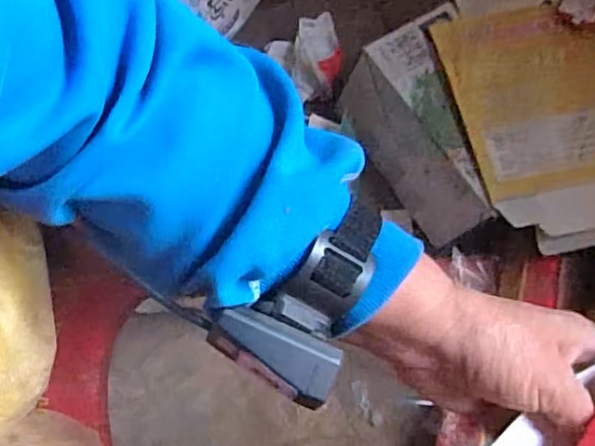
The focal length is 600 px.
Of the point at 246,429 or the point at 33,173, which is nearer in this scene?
the point at 33,173

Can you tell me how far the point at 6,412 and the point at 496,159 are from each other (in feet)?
2.128

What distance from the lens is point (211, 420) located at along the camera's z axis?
818mm

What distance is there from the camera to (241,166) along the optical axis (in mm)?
304

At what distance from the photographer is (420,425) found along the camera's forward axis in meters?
0.839

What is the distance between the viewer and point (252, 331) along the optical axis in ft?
1.026

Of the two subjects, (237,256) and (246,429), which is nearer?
(237,256)

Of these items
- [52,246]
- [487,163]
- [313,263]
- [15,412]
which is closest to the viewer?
[313,263]

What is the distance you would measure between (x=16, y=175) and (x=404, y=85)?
61.7 centimetres

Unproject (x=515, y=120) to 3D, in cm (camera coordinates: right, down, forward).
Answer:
(26.2, -12.5, 82.9)

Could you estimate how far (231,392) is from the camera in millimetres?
828

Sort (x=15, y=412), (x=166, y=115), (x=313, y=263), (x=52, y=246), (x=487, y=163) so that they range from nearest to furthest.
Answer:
(x=166, y=115)
(x=313, y=263)
(x=15, y=412)
(x=52, y=246)
(x=487, y=163)

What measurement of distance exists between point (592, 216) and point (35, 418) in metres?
0.686

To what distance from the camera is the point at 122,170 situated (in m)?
0.282

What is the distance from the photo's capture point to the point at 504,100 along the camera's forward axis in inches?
32.99

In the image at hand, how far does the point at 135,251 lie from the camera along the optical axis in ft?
1.032

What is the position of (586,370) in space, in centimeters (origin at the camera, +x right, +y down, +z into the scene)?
(14.8, 7.9, 35.0)

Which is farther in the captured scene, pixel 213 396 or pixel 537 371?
pixel 213 396

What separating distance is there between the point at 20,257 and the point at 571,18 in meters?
0.779

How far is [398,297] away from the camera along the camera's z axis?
328 millimetres

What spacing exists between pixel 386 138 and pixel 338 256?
50.8 centimetres

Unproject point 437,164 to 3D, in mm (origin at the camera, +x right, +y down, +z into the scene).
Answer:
(166, -71, 802)

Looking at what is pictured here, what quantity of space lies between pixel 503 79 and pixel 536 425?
590 millimetres
